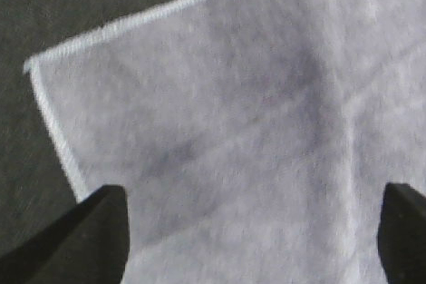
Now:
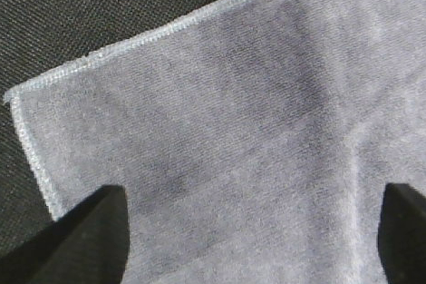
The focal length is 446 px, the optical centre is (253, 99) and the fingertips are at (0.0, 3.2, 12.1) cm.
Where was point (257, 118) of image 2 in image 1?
[260, 89]
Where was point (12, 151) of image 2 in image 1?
[32, 116]
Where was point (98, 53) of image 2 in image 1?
[112, 26]
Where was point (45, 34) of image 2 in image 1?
[63, 7]
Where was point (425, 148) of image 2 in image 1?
[416, 119]
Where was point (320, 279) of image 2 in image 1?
[317, 239]
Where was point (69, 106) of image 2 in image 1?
[85, 75]
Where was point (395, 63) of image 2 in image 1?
[389, 39]
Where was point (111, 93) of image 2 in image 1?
[124, 63]
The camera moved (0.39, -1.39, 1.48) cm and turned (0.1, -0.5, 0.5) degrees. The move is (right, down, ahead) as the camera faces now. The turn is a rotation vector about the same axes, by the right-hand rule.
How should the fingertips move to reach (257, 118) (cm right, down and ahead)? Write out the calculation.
Match in image 1: (260, 89)
Lens distortion: small
Corrected for the turn = (260, 89) rotated by (-0.1, 0.5, -0.5) degrees = (264, 90)
Disparity in y = 90 - 118 = -28 px
Pixels from centre = 90 - 99 = -9 px
Depth = (focal length * move down - pixels from centre * move ahead) / disparity = (446 * (-1.39) - (-9) * 1.48) / (-28) = (-619.94 - (-13.32)) / (-28) = -606.62 / (-28) = 21.7 cm
Right of the camera = (x - centre x) * depth / focal length = (257 - 253) * 21.7 / 446 = 0.2 cm
Down from the camera = (y - centre y) * depth / focal length = (118 - 99) * 21.7 / 446 = 0.9 cm
Offset = (right, down, depth) - fingertips = (0.2, 0.9, 21.7) - (0.0, 3.2, 12.1) = (0.2, -2.3, 9.6) cm
Would closing now pinch that exact spot? no
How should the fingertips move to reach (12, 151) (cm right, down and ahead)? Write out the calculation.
Match in image 1: (32, 116)
Lens distortion: small
Corrected for the turn = (32, 116) rotated by (-0.1, 0.5, -0.5) degrees = (37, 119)
Disparity in y = 119 - 151 = -32 px
Pixels from centre = 119 - 99 = 20 px
Depth = (focal length * move down - pixels from centre * move ahead) / disparity = (446 * (-1.39) - 20 * 1.48) / (-32) = (-619.94 - 29.6) / (-32) = -649.54 / (-32) = 20.3 cm
Right of the camera = (x - centre x) * depth / focal length = (12 - 253) * 20.3 / 446 = -11.0 cm
Down from the camera = (y - centre y) * depth / focal length = (151 - 99) * 20.3 / 446 = 2.4 cm
Offset = (right, down, depth) - fingertips = (-11.0, 2.4, 20.3) - (0.0, 3.2, 12.1) = (-11.0, -0.8, 8.2) cm
Would closing now pinch that exact spot? no
